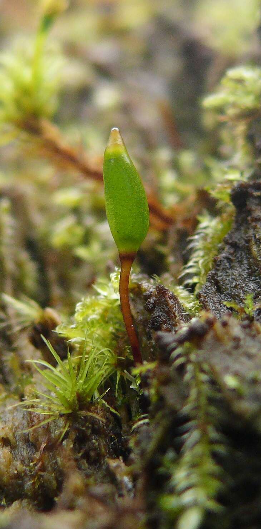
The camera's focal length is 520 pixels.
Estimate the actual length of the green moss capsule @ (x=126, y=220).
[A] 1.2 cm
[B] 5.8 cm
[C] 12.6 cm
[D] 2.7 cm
[A] 1.2 cm
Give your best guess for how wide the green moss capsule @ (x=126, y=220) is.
0.2 cm
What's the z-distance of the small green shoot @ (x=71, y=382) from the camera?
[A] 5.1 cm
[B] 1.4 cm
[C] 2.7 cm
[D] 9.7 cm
[C] 2.7 cm
